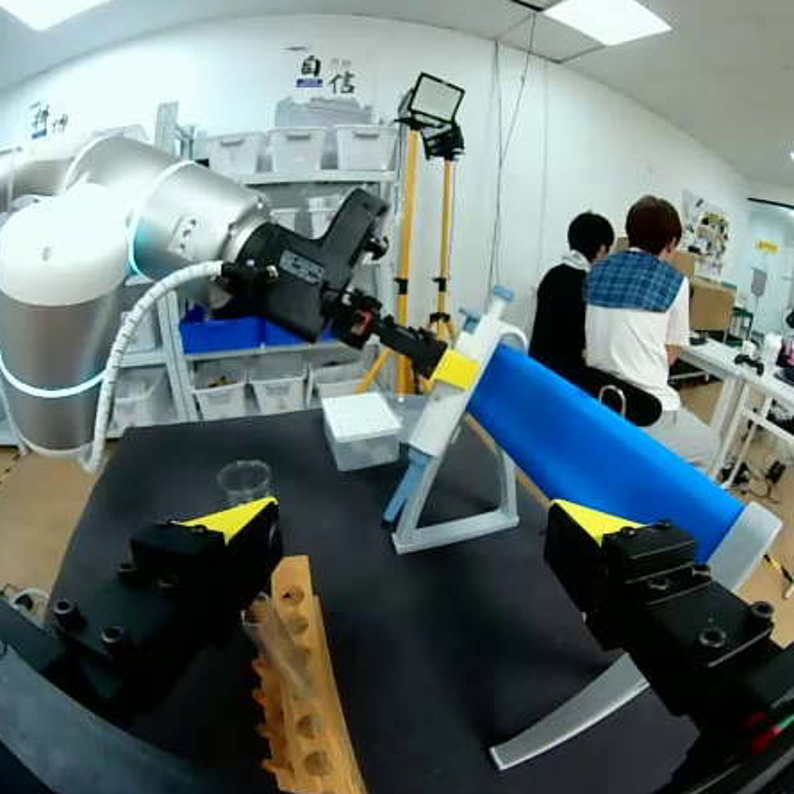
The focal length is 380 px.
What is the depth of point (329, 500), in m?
0.50
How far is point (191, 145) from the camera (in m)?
1.59
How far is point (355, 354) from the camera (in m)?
2.32
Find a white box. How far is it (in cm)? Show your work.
Location: (363, 427)
Edge pixels: (328, 436), (398, 425)
Apparent size = √((398 − 328)² + (436 − 425)²) = 71 px
True size ≈ 10.8 cm
Distance = focal length × true size / apparent size = 380 × 10.8 / 71 = 57.8 cm
